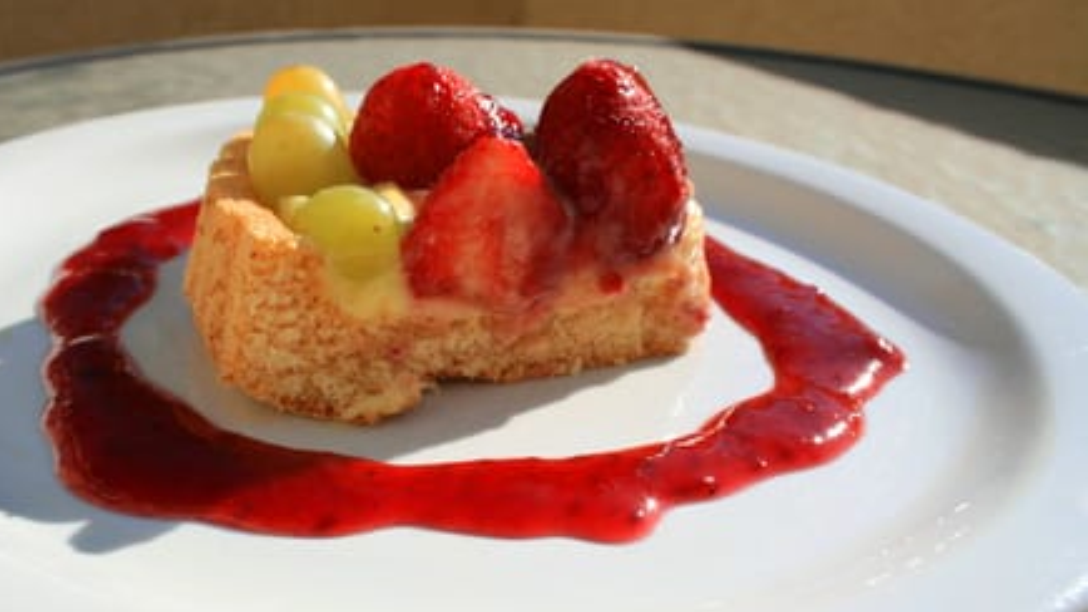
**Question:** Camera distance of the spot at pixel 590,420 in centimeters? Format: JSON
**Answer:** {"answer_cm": 34.6}

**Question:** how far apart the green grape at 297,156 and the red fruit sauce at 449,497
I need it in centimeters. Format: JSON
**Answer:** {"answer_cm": 8.3}

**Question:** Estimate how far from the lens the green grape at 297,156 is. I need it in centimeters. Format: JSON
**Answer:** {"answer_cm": 35.8}

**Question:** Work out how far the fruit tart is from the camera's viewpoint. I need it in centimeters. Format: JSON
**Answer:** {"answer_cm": 34.0}

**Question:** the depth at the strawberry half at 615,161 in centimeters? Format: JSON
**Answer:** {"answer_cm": 34.3}

